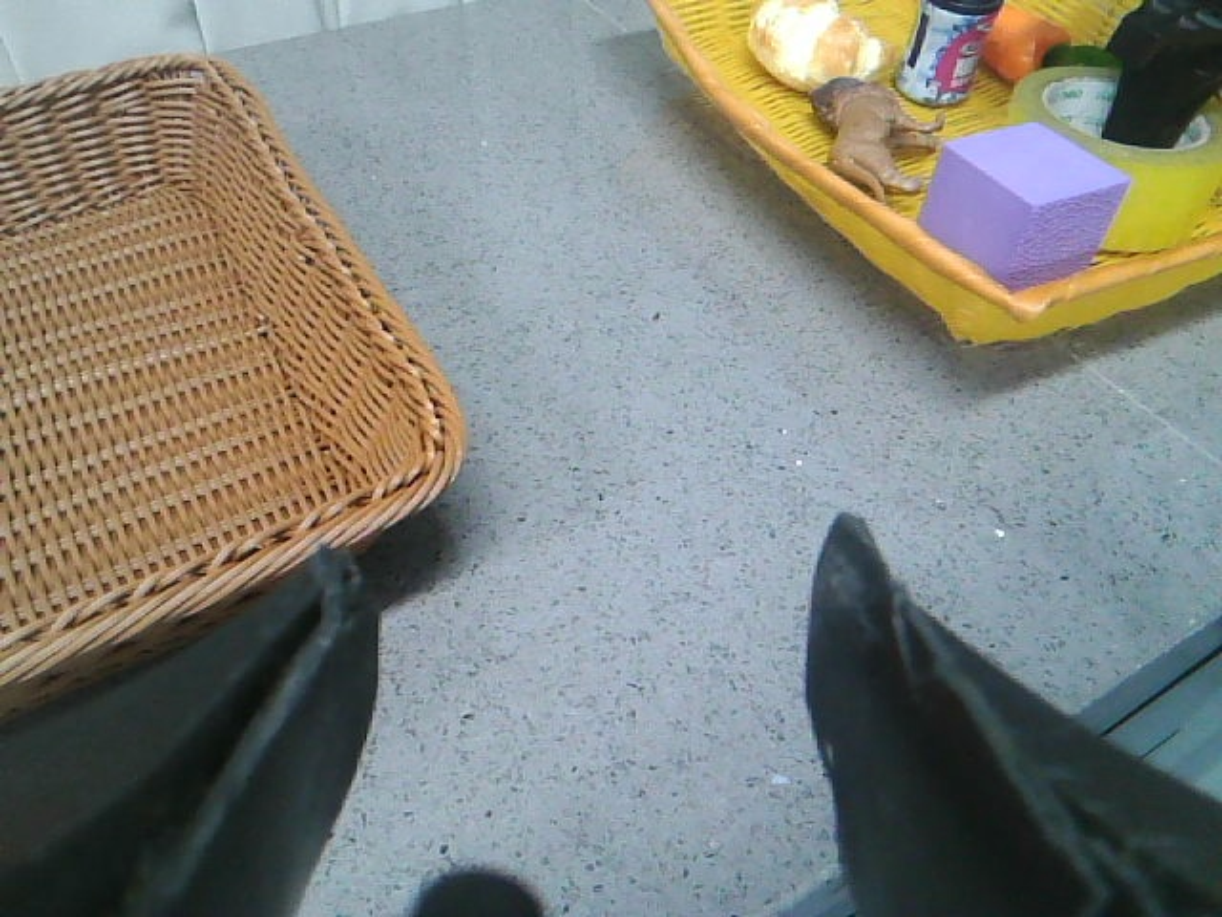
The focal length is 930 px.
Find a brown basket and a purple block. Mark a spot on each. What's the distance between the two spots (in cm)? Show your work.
Brown basket: pixel (226, 405), depth ≈ 38.7 cm
Purple block: pixel (1020, 201), depth ≈ 40.0 cm
Difference in the image plane ≈ 34.3 cm
Depth difference = 40.0 - 38.7 = 1.3 cm
Distance = √(difference in the image plane² + depth difference²) = √(34.3² + 1.3²) = 34.3 cm
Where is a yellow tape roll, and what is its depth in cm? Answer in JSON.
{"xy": [1177, 180], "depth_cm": 46.2}
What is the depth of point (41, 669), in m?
0.252
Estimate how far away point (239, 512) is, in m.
0.346
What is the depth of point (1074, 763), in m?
0.072
